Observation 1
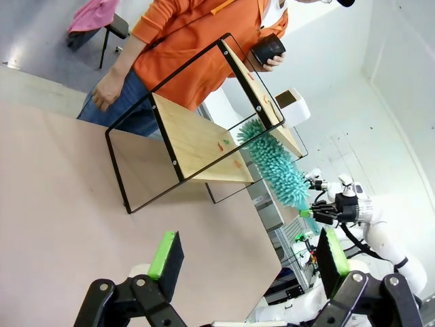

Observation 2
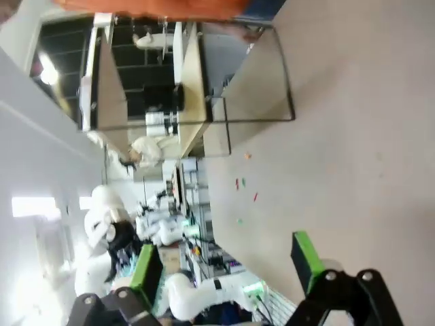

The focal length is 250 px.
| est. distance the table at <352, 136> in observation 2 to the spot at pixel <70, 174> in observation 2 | 153 inches |
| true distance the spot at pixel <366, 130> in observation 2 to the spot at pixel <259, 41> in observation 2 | 14 inches |
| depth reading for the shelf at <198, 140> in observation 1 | 22 inches |
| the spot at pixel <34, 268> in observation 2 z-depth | 75 inches |
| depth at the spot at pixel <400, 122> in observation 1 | 97 inches |
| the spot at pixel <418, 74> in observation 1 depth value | 74 inches |
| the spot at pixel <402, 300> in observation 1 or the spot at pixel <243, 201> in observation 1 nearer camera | the spot at pixel <402, 300> in observation 1 |
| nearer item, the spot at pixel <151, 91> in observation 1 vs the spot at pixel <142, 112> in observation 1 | the spot at pixel <151, 91> in observation 1 |
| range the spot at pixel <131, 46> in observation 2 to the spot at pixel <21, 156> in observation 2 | 163 inches |
